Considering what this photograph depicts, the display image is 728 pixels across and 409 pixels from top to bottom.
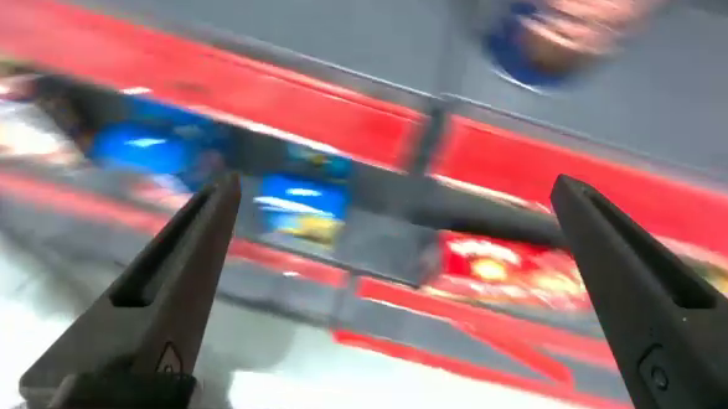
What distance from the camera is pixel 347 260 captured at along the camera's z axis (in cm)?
59.0

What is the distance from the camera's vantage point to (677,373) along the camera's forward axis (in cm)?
7.3

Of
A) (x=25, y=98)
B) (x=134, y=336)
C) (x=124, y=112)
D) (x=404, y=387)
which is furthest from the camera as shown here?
(x=404, y=387)

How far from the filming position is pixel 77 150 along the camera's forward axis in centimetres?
53.9

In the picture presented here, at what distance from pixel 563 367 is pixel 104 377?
103.8 cm

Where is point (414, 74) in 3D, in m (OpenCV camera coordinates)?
(0.029, -0.074, 0.230)

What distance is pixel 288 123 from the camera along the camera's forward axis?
0.795 ft

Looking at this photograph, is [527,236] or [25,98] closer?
[25,98]

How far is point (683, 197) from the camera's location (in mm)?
228

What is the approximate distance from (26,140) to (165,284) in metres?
0.585

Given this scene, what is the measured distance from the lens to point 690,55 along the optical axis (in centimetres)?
25.9

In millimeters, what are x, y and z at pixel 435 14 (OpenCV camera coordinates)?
(44, -117, 247)

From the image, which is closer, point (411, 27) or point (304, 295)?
point (411, 27)

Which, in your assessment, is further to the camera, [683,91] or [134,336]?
[683,91]

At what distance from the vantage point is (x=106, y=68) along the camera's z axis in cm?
23.4

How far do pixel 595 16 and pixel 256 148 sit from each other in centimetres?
51.4

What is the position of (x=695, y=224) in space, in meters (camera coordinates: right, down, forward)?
(0.198, 0.012, 0.238)

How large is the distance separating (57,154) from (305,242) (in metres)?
0.343

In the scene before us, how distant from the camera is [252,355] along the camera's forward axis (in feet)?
3.052

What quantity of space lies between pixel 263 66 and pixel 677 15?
280mm

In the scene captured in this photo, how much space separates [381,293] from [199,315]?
52.0 cm

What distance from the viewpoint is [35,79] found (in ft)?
1.533

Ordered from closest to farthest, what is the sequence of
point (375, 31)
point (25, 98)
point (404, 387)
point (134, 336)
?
point (134, 336) → point (375, 31) → point (25, 98) → point (404, 387)
